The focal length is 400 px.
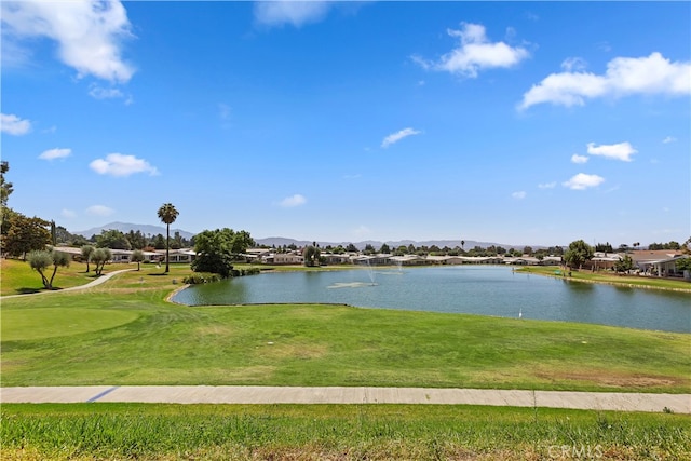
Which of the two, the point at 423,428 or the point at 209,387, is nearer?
the point at 423,428

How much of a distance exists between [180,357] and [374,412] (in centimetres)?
1048

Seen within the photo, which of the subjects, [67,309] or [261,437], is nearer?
[261,437]

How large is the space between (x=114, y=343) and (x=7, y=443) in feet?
48.5

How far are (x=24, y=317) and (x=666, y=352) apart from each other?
34.4 meters

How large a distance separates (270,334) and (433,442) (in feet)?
55.1

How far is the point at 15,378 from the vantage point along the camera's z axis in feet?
45.2

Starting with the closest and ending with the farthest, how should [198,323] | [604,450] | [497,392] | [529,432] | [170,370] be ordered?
[604,450], [529,432], [497,392], [170,370], [198,323]

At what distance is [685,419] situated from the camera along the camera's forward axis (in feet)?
32.9

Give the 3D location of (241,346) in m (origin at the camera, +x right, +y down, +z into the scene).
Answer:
(-5.09, 5.64, 19.44)

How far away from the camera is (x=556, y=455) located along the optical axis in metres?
5.76

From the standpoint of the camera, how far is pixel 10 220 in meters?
65.4

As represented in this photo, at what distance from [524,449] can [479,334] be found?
1649 centimetres

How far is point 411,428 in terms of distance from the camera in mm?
7914

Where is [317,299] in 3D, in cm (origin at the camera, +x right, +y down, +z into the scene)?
(-328, 823, 4741)

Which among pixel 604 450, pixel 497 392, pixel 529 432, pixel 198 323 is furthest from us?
pixel 198 323

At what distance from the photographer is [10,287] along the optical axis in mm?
46500

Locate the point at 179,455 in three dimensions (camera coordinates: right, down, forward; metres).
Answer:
(-2.46, 3.33, 5.90)

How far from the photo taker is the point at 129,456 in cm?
591

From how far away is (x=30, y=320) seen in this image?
23.5 m

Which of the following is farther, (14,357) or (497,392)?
(14,357)

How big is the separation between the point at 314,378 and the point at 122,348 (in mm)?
10654

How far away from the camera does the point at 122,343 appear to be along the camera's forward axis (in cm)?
1955
